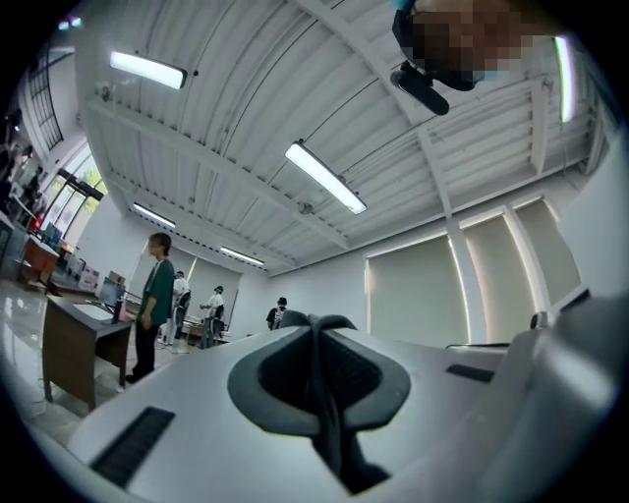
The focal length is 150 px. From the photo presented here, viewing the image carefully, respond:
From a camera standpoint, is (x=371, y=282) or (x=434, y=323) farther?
(x=371, y=282)

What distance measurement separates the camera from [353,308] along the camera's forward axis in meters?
2.782

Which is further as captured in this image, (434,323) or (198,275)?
(198,275)

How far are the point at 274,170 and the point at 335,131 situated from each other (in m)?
0.945

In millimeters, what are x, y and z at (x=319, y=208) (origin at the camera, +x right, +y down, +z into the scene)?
(119, -723, 2444)

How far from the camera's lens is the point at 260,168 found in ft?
5.980

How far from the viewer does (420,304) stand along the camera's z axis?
6.637ft

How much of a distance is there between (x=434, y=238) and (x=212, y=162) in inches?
140.71

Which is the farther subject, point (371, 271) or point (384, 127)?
point (371, 271)

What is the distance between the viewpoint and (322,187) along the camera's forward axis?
6.395 feet

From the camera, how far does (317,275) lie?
383.7cm

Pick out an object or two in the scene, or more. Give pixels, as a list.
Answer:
- cloth (325,403)

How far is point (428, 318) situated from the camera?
185.6cm

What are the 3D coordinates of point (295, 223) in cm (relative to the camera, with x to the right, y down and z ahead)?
(-34.4, -55.5, 288.5)

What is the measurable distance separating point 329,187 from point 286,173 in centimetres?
69.5

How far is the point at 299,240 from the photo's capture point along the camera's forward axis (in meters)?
3.439

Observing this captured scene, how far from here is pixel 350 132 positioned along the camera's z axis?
1.295 metres

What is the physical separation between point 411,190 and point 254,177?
2255 mm
